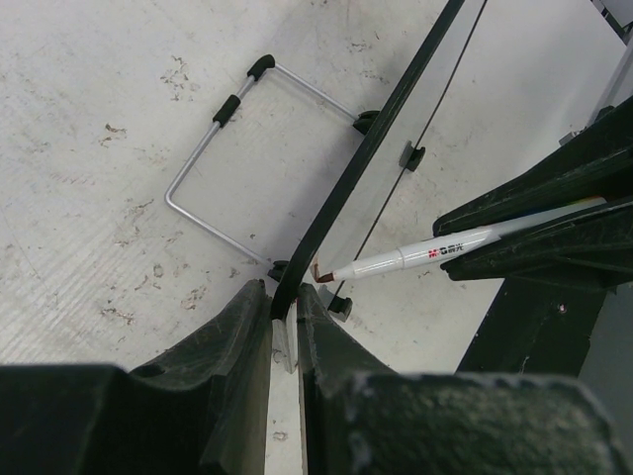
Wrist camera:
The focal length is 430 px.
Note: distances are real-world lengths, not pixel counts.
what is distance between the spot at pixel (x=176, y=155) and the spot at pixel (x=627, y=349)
That's roughly 0.532 m.

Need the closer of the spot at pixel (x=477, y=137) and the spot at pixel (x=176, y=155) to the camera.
The spot at pixel (x=176, y=155), it seems.

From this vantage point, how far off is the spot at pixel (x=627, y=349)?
Depth: 0.501 m.

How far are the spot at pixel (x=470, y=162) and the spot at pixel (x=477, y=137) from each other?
Approximately 0.033 m.

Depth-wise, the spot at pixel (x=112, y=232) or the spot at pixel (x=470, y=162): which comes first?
The spot at pixel (x=112, y=232), by the look of it.

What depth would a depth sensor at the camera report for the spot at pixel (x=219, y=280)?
Around 0.320 m.

